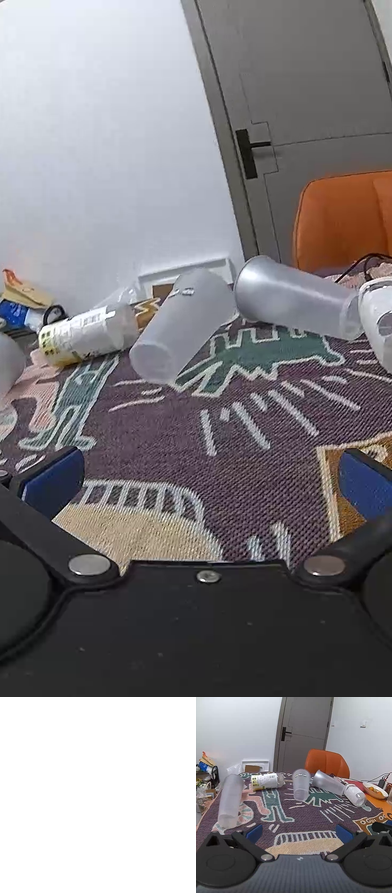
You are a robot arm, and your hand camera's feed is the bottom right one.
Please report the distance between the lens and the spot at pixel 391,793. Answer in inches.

20.0

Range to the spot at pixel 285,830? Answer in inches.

11.1

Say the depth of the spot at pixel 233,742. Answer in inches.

58.5

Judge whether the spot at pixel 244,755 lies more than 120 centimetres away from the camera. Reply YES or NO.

YES

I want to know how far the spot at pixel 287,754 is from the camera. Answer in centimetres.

180.9

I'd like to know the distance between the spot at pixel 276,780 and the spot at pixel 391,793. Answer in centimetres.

69.1

